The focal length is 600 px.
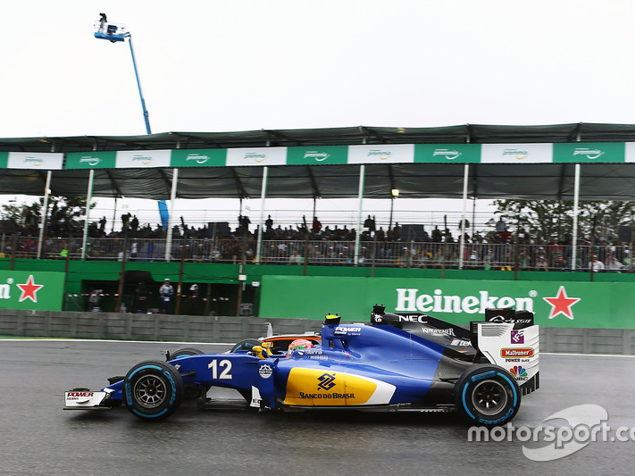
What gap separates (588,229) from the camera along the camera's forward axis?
19.3 meters

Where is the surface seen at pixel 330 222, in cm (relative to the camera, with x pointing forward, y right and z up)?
(2011, 42, 51)

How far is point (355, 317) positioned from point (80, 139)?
14047 millimetres

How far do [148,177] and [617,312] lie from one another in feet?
62.9

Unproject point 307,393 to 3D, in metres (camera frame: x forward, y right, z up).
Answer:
(6.35, -0.10, -1.66)

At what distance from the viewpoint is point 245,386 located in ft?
21.5

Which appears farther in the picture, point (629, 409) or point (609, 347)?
point (609, 347)

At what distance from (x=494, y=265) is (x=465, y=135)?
4995 mm

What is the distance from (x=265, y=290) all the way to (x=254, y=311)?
0.88 meters

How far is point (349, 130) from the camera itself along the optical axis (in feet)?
66.8

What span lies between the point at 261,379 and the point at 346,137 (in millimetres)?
15448

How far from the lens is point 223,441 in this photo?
224 inches

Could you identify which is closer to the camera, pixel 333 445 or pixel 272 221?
pixel 333 445

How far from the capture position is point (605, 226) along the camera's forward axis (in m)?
17.9

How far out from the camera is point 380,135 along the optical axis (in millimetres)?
20414

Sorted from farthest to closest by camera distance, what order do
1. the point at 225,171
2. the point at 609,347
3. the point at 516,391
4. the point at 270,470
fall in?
1. the point at 225,171
2. the point at 609,347
3. the point at 516,391
4. the point at 270,470

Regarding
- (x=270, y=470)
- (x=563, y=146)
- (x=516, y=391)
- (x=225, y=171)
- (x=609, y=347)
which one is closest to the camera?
(x=270, y=470)

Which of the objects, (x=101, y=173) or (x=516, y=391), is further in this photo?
(x=101, y=173)

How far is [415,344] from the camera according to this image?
6.82 meters

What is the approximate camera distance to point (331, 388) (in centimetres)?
631

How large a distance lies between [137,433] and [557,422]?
4463mm

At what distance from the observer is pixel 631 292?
15183 mm

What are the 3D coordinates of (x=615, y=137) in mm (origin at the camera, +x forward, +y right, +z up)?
(19468, 9812, 3290)
